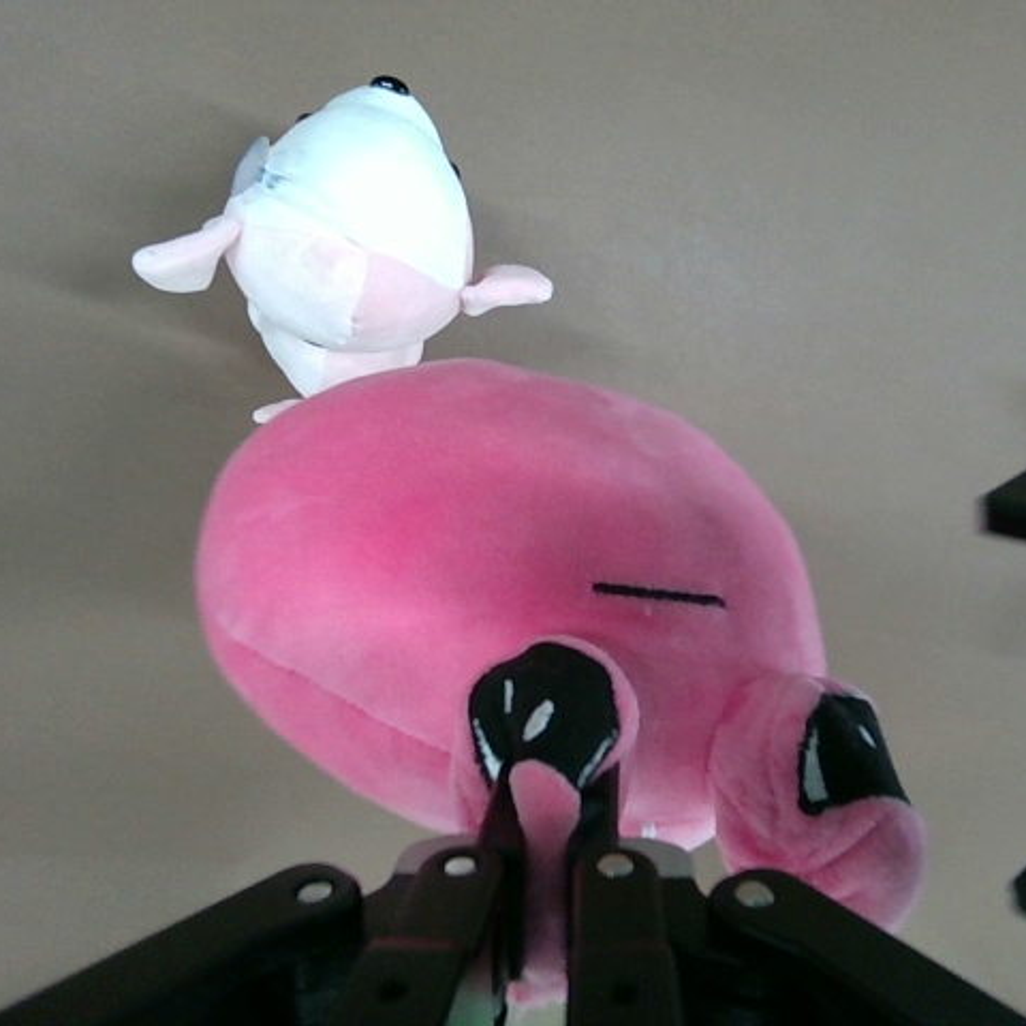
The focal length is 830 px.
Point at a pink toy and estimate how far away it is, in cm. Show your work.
Position in the image: (482, 571)
Endpoints: (417, 822), (769, 504)
Size in the image = √((769 − 417)² + (822 − 504)²) = 474 px
Actual size ≈ 11.1 cm
Distance = focal length × actual size / size in the image = 830 × 11.1 / 474 = 19.4 cm
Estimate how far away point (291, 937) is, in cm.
10.2
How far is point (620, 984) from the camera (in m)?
0.09
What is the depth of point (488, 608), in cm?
17.9
